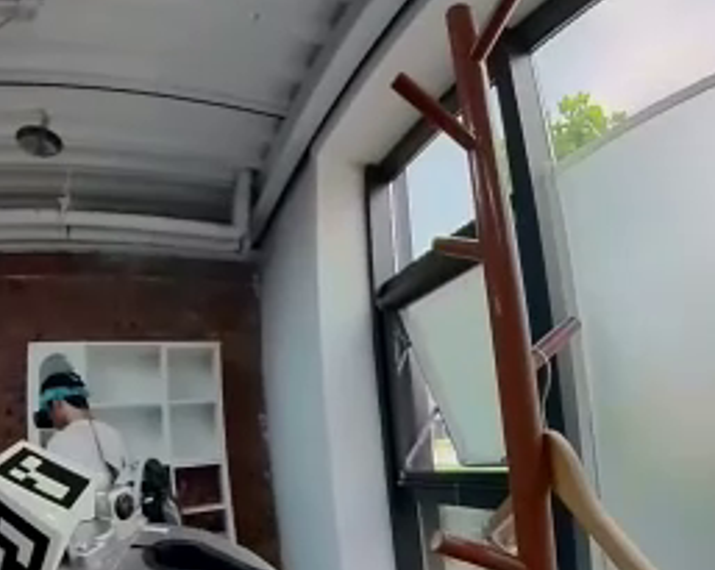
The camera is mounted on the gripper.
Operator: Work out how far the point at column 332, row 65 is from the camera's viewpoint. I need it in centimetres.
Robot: The camera is 172.1 centimetres from the point at column 332, row 65.
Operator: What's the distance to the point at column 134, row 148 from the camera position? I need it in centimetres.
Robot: I'd say 239.9 centimetres.
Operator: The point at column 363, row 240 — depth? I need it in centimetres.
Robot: Roughly 204.8 centimetres from the viewpoint.
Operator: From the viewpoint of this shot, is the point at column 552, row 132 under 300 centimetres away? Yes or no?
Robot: yes
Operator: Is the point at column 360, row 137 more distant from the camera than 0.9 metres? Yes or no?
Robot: yes
